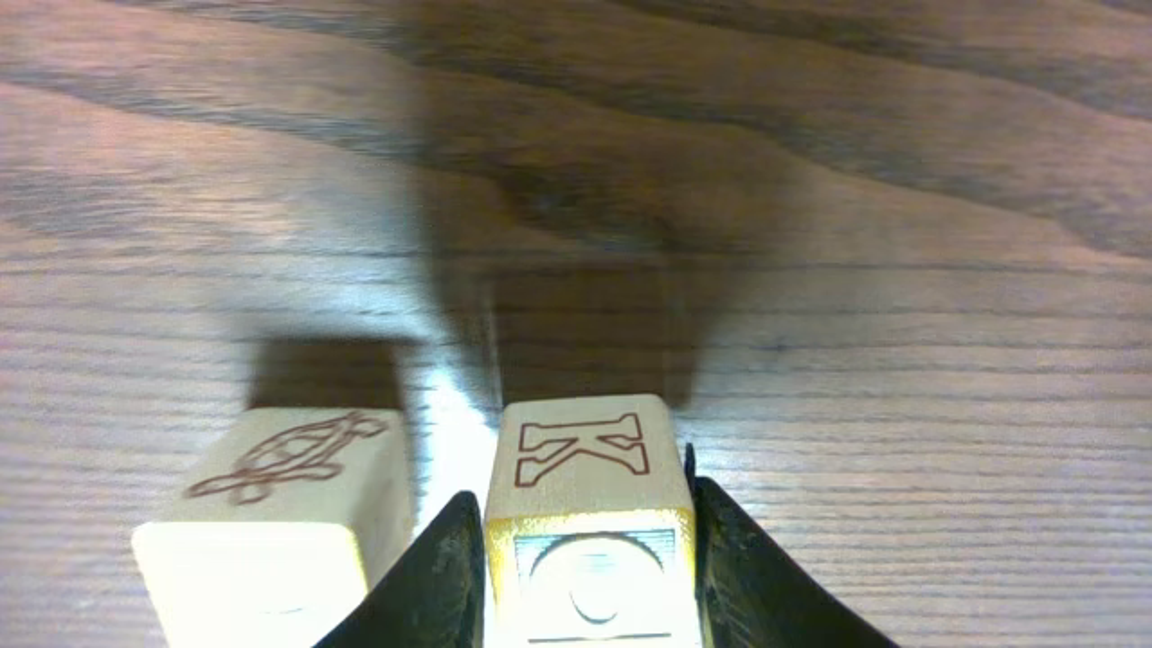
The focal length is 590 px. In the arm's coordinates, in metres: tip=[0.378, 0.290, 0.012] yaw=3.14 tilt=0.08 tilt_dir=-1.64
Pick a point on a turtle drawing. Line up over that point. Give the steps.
Turtle drawing: at (290, 458)
Going straight down, the gripper lands at: (569, 535)
Gap right in the image ≈ -0.045 m
Gap up in the image ≈ 0.013 m
Image right, in the arm's axes = (cos(yaw), sin(yaw)) = (cos(3.14), sin(3.14)) = (-1.000, 0.002)
Image up, in the arm's axes = (-sin(yaw), cos(yaw)) = (-0.002, -1.000)
Move = gap right * image right + gap up * image up = -0.045 * (-1.000, 0.002) + 0.013 * (-0.002, -1.000) = (0.045, -0.013) m
Target = tip + move = (0.378, 0.290) + (0.045, -0.013) = (0.423, 0.277) m
Length of the move = sqrt(0.045^2 + (-0.013)^2) = 0.047 m
Already lined up (within 0.02 m)? 0.047 >= 0.02, so no
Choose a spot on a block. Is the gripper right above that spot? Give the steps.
Block: at (589, 519)
Going straight down, the gripper lands at: (569, 535)
Gap right in the image ≈ 0.003 m
Gap up in the image ≈ 0.012 m
Image right, in the arm's axes = (cos(yaw), sin(yaw)) = (cos(3.14), sin(3.14)) = (-1.000, 0.002)
Image up, in the arm's axes = (-sin(yaw), cos(yaw)) = (-0.002, -1.000)
Move = gap right * image right + gap up * image up = 0.003 * (-1.000, 0.002) + 0.012 * (-0.002, -1.000) = (-0.003, -0.012) m
Target = tip + move = (0.378, 0.290) + (-0.003, -0.012) = (0.375, 0.278) m
Length of the move = sqrt((-0.003)^2 + (-0.012)^2) = 0.012 m
Lined up (within 0.02 m)? 0.012 < 0.02, so yes
